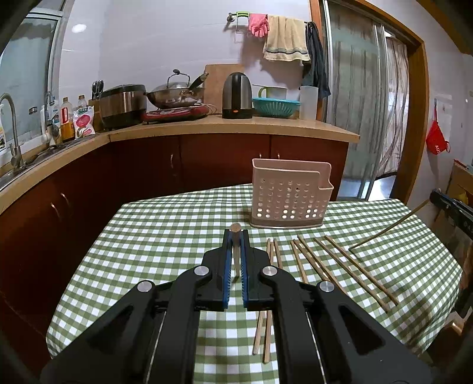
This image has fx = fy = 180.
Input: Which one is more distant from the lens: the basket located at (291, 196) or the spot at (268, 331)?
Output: the basket located at (291, 196)
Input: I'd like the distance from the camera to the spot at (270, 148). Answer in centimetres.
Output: around 70.3 cm
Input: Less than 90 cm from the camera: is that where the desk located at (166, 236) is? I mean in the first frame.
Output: yes
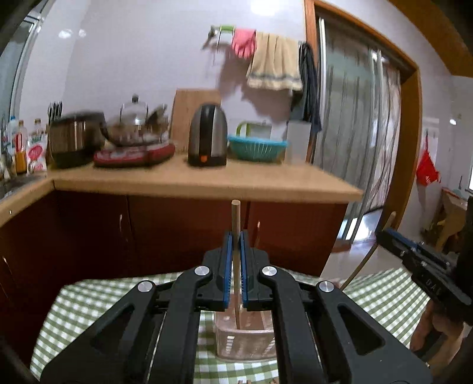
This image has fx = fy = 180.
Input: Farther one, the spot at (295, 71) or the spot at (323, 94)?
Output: the spot at (323, 94)
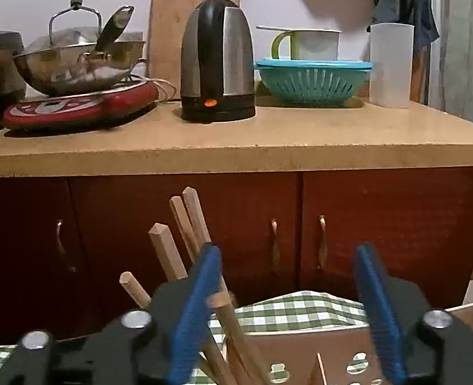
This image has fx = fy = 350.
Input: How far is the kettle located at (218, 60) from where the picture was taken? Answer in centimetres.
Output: around 59.2 cm
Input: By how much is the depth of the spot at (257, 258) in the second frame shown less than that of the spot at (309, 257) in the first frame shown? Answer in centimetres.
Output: 23.0 cm
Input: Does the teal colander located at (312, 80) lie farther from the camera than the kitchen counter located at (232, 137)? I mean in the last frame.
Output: yes
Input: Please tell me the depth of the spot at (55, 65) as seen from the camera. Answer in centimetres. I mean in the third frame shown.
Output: around 62.0 cm
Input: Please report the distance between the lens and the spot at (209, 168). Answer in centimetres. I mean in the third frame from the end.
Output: around 74.4 cm
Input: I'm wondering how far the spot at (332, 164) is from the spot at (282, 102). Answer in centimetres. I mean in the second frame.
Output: around 76.0 cm
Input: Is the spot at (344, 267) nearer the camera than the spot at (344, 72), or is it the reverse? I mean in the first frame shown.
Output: the spot at (344, 267)
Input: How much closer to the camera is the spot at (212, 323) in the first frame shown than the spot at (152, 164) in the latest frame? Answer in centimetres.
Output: 28.1 cm
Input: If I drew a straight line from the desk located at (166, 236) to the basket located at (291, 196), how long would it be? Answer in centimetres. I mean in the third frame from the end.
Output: around 28.7 cm
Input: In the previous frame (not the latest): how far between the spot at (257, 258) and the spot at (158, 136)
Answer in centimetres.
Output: around 73.8 cm
